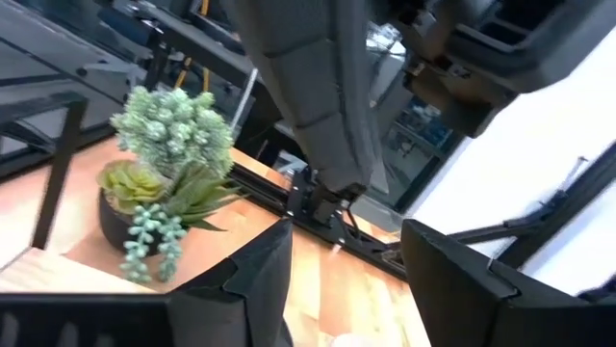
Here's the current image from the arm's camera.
Estimate the distance between the camera and point 0,250. Report lengths in inches. No need to be exact. Tell me briefly. Depth: 11 in.
Order the green potted plant and point 318,23 by distance to the camera: which is closest? Tell me briefly. Answer "unknown" if you can't see it. Closer: point 318,23
